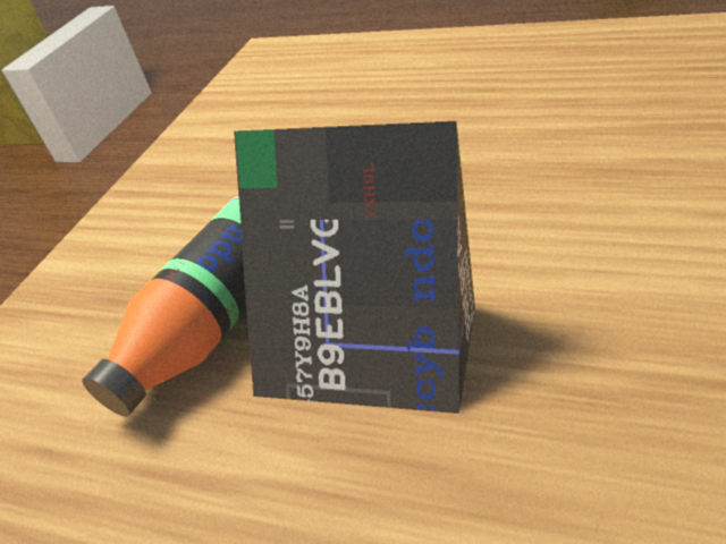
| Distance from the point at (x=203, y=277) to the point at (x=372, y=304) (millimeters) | 100 |
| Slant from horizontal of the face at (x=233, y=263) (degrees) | 50 |
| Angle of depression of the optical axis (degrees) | 41 |
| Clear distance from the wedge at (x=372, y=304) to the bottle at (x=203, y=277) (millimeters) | 10 |
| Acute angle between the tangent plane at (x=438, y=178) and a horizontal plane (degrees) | 58 |
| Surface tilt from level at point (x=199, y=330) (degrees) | 75 |
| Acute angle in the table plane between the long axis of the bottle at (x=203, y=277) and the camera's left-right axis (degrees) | 61 |
